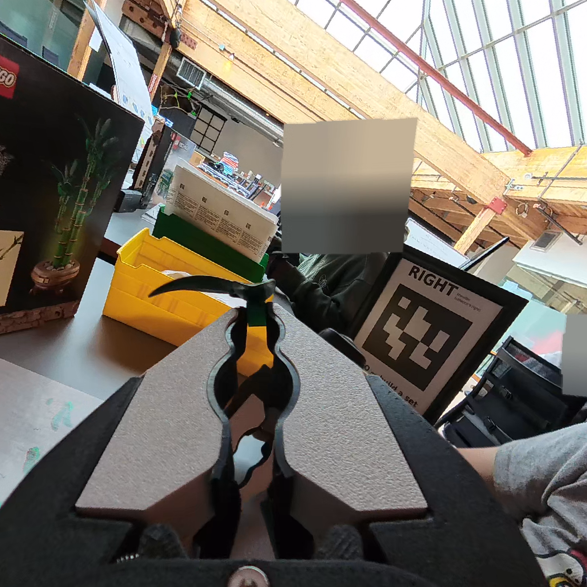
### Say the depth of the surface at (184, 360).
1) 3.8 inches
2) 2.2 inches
1) 3.8 inches

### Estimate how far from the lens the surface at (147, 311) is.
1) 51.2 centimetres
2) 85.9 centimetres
1) 51.2 centimetres

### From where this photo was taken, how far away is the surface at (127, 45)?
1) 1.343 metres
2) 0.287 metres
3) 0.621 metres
1) 1.343 metres

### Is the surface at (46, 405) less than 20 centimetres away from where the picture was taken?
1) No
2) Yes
1) No

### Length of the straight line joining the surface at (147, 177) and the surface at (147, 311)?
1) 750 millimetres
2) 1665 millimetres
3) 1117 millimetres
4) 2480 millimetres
1) 750 millimetres

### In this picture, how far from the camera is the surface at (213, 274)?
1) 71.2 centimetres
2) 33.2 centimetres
1) 71.2 centimetres

